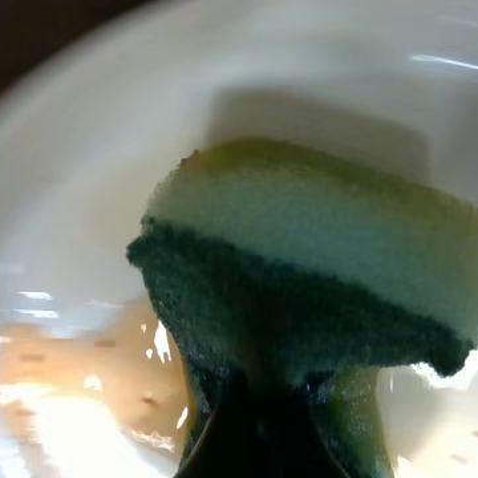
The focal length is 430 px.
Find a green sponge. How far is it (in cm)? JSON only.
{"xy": [315, 263], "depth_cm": 8.3}
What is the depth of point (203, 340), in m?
0.088
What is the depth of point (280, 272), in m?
0.083
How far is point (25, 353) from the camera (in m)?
0.099
